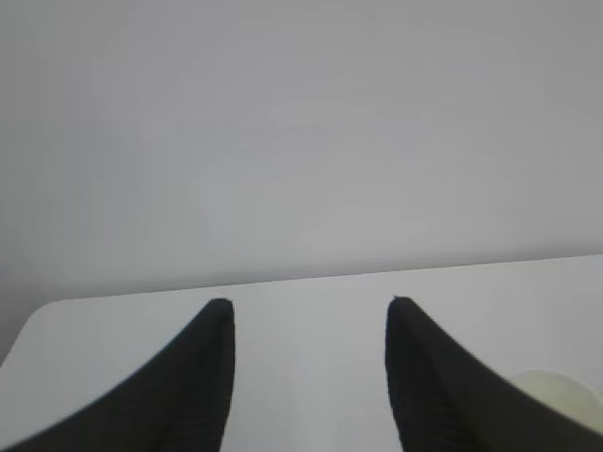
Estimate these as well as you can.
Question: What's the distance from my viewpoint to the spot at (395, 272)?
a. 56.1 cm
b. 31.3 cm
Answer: a

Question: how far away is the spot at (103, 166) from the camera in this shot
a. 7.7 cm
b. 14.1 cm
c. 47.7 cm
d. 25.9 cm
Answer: c

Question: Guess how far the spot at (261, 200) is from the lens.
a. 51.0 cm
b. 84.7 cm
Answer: a

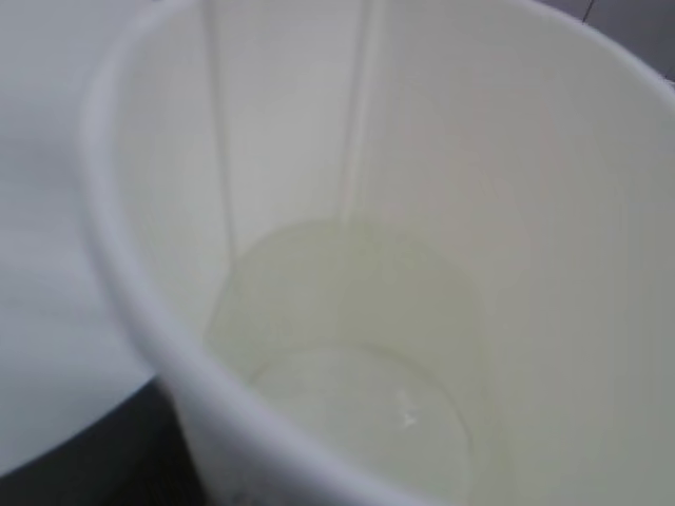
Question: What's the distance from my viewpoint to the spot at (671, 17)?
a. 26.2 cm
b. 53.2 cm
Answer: b

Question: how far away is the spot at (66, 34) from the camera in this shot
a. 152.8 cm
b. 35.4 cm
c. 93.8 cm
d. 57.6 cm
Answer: b

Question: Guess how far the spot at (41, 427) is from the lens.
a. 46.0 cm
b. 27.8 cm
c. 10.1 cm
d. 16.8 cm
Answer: d

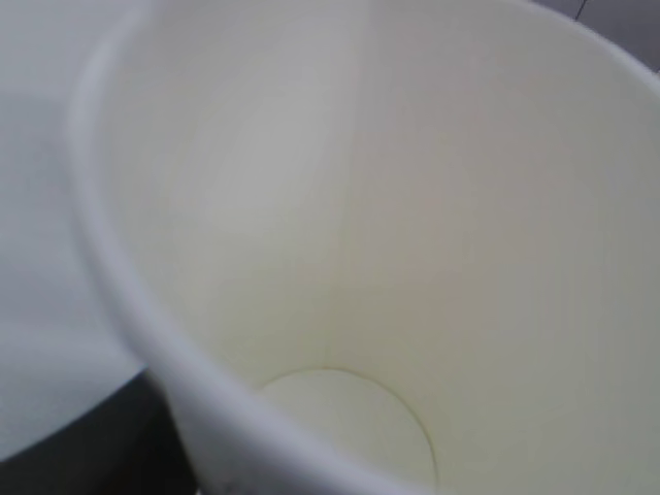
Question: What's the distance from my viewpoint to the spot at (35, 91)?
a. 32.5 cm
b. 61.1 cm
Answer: a

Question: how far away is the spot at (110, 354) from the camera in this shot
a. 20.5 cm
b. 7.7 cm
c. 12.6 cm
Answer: a

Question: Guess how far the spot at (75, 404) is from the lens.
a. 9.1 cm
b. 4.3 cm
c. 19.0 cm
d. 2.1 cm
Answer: c

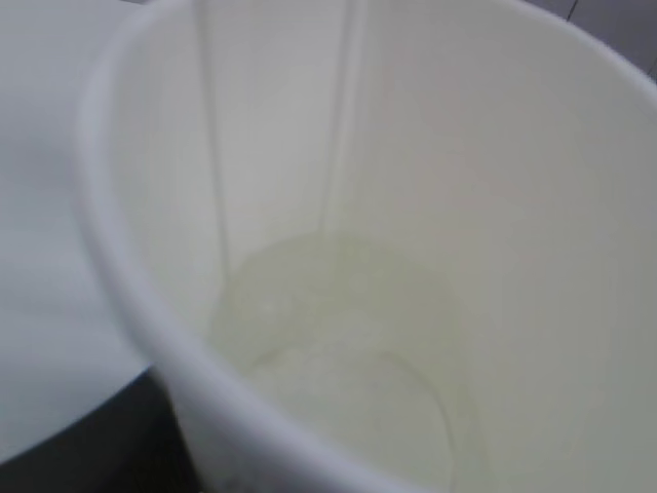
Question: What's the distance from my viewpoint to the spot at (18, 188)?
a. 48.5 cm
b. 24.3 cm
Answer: b

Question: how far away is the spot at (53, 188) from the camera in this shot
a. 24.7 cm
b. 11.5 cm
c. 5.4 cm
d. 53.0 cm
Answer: a

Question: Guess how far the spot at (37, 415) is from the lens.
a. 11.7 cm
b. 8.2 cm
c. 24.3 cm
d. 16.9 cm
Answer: d

